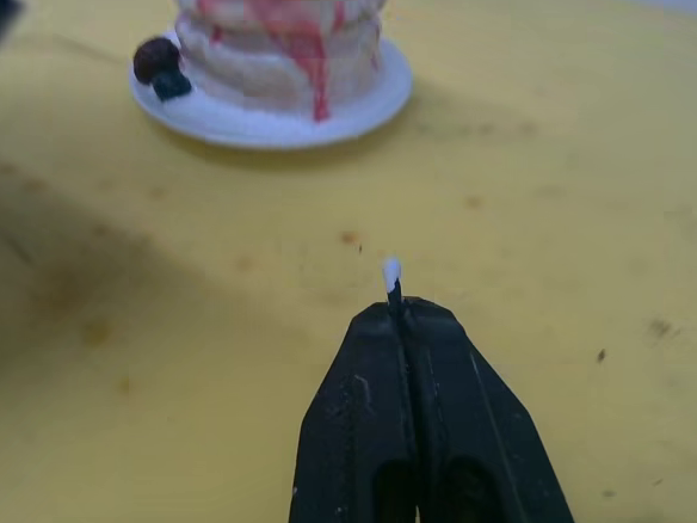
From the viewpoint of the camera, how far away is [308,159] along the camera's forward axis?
0.186 m

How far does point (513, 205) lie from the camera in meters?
0.173

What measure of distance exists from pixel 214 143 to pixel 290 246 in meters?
0.066

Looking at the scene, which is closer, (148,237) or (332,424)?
(332,424)

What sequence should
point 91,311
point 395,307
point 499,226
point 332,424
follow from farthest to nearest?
point 499,226 → point 91,311 → point 395,307 → point 332,424

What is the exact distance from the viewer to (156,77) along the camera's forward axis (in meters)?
0.186

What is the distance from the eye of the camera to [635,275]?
0.153 metres

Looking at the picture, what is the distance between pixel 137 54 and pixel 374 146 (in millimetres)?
102

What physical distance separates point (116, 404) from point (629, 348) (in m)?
0.140

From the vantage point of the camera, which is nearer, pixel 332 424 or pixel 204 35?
pixel 332 424

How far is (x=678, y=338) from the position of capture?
0.137 m

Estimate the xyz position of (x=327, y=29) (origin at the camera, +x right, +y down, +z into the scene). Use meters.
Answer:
(-0.007, -0.081, 0.162)

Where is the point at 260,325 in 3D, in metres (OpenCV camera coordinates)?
(-0.025, 0.018, 0.131)

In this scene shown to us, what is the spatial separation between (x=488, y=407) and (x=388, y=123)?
0.535 ft

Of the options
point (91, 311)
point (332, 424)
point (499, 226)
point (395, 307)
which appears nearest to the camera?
point (332, 424)

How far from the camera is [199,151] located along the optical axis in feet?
0.607

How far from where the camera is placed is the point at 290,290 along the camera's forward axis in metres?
0.140

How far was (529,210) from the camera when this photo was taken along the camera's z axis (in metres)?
0.172

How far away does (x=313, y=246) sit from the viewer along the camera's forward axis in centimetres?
15.3

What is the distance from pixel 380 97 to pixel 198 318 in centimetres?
11.8

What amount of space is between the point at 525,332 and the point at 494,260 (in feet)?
0.093

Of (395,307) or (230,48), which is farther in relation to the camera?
(230,48)

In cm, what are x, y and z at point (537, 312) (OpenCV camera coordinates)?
(5.7, 1.5, 14.0)
